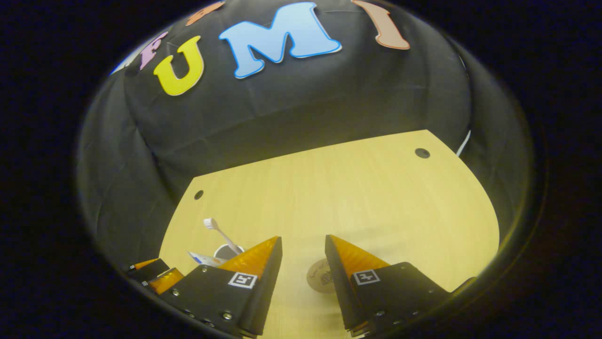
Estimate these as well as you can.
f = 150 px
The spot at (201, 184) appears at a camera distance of 24 in.
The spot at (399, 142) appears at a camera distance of 17 in.
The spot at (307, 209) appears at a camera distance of 14 in.
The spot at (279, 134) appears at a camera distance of 21 in.
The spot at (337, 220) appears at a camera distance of 12 in.
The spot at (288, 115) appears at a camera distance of 19 in.
